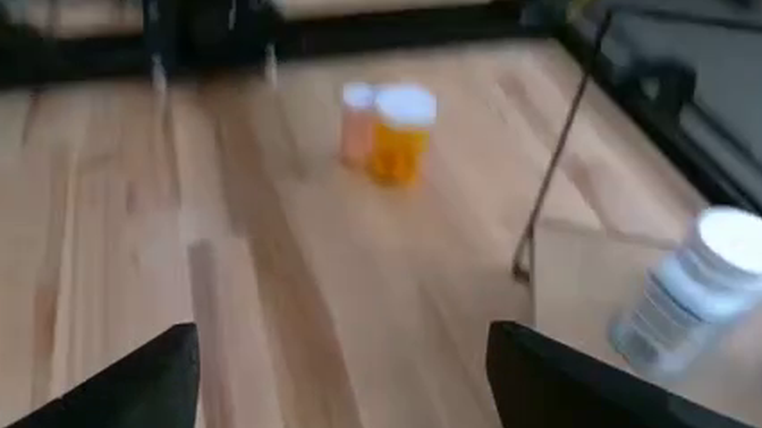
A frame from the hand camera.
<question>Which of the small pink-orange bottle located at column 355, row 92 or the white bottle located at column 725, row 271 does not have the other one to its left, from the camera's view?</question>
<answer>the small pink-orange bottle</answer>
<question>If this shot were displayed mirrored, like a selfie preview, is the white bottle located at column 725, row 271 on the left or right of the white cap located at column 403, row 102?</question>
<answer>left</answer>
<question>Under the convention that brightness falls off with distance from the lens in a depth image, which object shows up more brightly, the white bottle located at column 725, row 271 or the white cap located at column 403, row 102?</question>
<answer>the white bottle</answer>
